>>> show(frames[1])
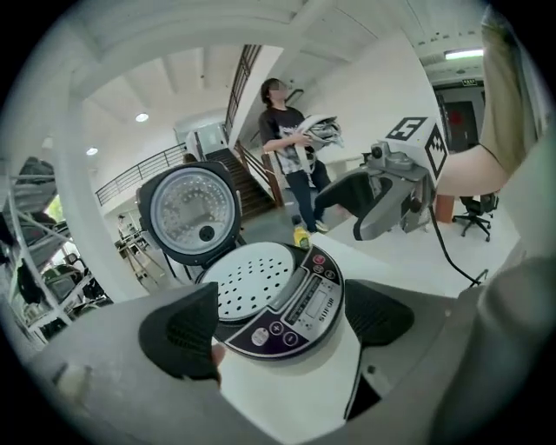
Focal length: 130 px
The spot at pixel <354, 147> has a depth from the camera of 2.13 meters.
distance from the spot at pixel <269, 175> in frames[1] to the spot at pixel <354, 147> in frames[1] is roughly 1.88 meters
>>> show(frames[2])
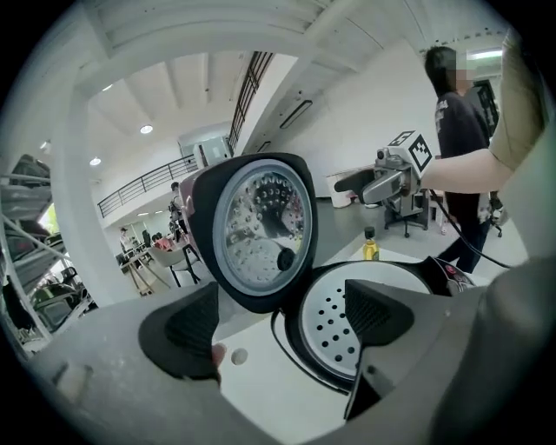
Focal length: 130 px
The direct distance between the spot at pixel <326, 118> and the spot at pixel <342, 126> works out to 0.46 meters.
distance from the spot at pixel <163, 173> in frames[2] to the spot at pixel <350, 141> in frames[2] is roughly 6.78 meters
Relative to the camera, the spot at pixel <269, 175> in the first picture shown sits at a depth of 2.91 meters.
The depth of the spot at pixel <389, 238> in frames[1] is 1.39 meters.
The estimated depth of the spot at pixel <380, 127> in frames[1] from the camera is 1.54 meters.
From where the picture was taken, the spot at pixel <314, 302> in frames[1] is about 0.15 meters away.
